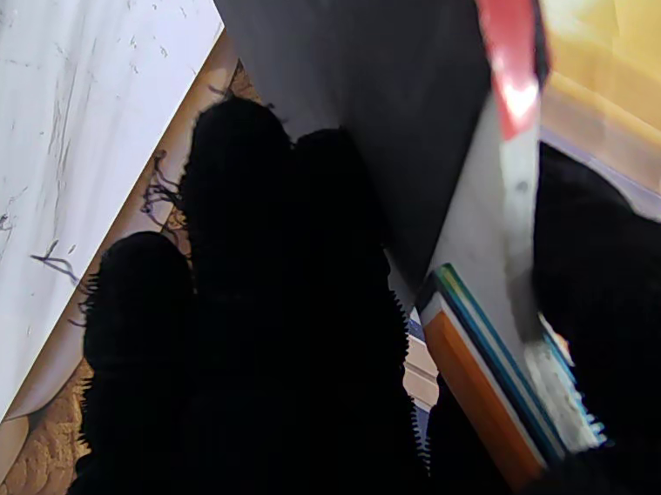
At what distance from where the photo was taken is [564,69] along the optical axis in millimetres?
503

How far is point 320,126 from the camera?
0.119 metres

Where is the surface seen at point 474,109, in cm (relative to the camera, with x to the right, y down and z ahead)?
(2.0, -1.9, 6.4)

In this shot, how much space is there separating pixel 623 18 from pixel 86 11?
51.7 centimetres

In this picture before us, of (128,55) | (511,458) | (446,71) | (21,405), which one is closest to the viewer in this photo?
(446,71)

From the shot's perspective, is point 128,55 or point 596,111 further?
point 596,111

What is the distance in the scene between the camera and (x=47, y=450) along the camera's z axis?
0.558m

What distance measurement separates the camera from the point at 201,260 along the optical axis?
0.297 feet

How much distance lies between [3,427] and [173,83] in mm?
429

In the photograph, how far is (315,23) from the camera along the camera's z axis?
10.0cm

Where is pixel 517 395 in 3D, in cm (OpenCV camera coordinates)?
(3.4, 2.7, 8.3)

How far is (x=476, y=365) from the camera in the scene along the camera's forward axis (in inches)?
3.48

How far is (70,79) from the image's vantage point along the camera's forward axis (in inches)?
10.85

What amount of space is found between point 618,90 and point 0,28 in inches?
21.29

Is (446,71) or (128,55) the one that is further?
(128,55)

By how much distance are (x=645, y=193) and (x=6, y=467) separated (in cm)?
78.0

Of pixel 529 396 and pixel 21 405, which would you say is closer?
pixel 529 396

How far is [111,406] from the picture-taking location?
0.091 m

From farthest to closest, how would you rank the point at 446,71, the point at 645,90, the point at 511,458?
the point at 645,90 > the point at 511,458 > the point at 446,71

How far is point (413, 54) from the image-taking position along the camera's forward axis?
72 mm

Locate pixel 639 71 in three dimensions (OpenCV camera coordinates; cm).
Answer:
(33.6, -19.1, 49.8)

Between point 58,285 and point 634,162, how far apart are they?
57.1 centimetres

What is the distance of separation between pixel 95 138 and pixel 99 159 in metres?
0.023
